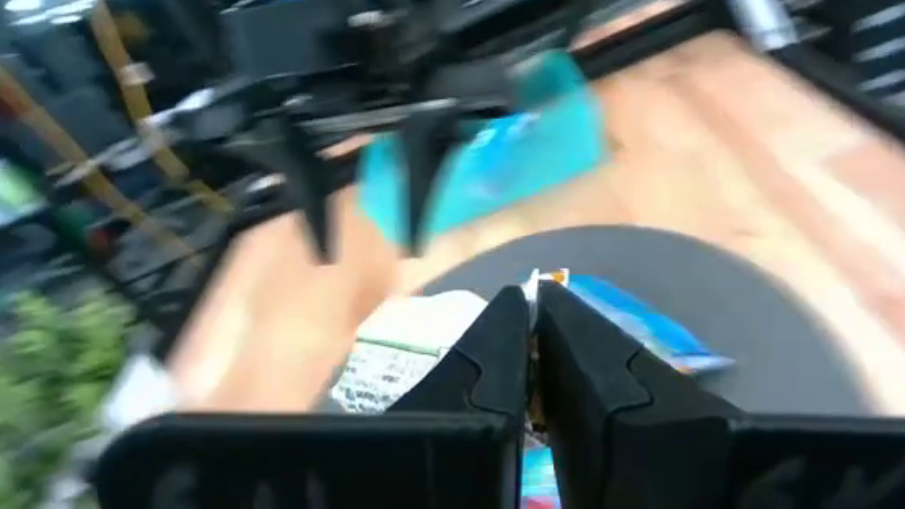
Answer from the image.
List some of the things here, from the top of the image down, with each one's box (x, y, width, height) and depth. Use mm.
dark gray round mat: [423, 226, 449, 189], 291 mm
blue snack packet: [532, 270, 202, 104], 312 mm

